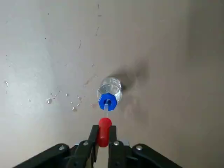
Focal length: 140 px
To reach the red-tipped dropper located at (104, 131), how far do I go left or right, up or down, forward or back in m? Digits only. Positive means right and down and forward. (0.000, -0.007, -0.015)
